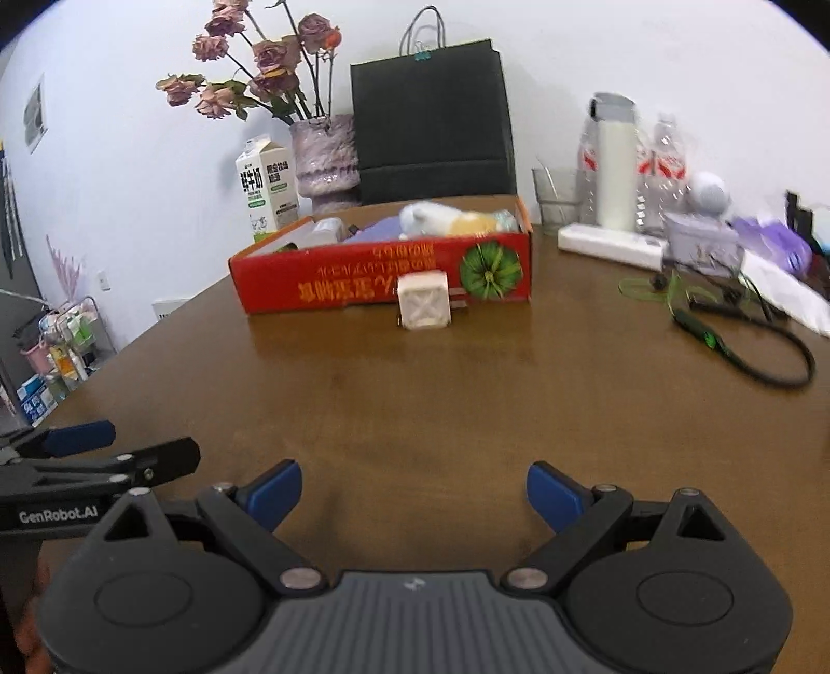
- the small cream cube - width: 44 mm
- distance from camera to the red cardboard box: 374 mm
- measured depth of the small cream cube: 327 mm
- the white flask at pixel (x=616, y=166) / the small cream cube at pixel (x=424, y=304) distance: 365 mm
